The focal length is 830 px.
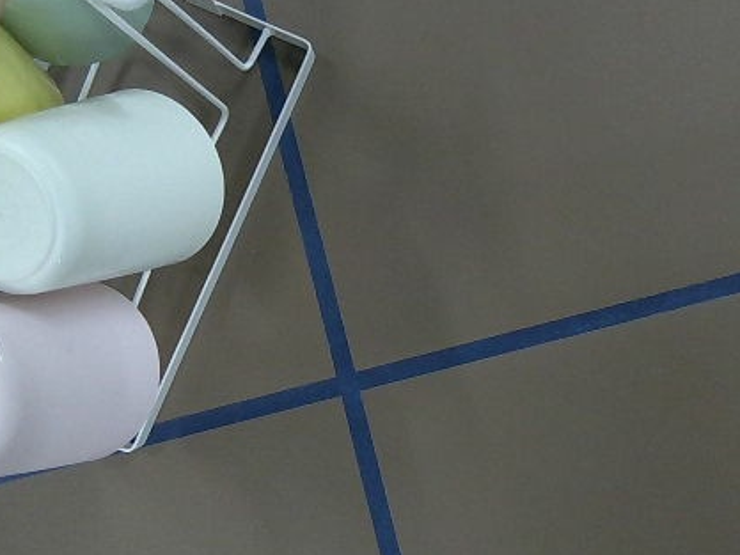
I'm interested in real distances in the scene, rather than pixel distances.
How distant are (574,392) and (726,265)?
0.101 metres

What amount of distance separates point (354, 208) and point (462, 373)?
10.1 centimetres

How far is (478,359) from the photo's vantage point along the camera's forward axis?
0.420 meters

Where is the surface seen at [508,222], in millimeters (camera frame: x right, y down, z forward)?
(71, -28, 420)

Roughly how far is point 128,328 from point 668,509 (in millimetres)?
272

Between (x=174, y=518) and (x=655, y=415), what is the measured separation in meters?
0.247

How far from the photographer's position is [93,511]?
0.427 meters

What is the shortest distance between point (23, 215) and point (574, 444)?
276 mm

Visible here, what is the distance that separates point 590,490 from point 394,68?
0.237 metres

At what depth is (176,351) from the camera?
424 millimetres

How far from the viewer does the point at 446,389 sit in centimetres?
41.7

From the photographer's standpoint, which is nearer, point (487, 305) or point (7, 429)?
point (7, 429)

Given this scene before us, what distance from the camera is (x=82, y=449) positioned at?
12.11 inches

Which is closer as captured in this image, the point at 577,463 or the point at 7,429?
the point at 7,429

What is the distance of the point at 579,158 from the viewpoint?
1.375 ft

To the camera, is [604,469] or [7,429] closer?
[7,429]

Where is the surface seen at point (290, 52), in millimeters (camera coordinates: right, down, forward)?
(-42, -118, 431)

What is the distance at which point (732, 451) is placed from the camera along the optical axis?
40.7 cm

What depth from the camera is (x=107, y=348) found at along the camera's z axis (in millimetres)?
314

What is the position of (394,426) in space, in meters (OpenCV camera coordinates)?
(0.013, 0.075, 0.419)

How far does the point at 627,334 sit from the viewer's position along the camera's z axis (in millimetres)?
413
